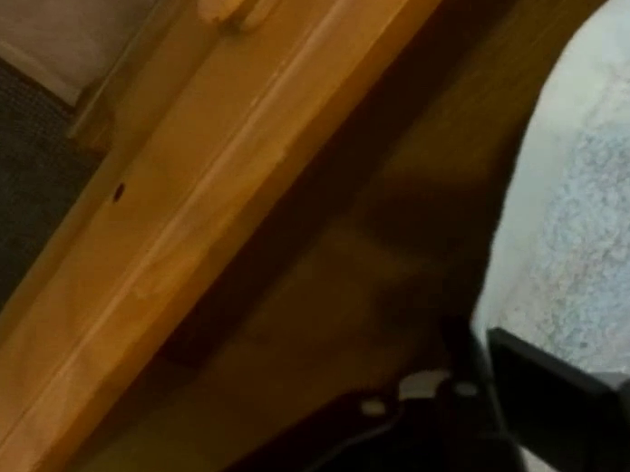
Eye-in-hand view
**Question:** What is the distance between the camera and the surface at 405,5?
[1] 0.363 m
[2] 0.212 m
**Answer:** 2

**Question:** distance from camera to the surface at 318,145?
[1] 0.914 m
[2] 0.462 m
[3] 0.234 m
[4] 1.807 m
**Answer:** 3

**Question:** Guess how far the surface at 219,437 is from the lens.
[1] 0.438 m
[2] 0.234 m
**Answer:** 1

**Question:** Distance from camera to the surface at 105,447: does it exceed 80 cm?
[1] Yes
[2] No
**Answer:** 2

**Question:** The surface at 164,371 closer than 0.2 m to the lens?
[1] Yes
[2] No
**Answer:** 2

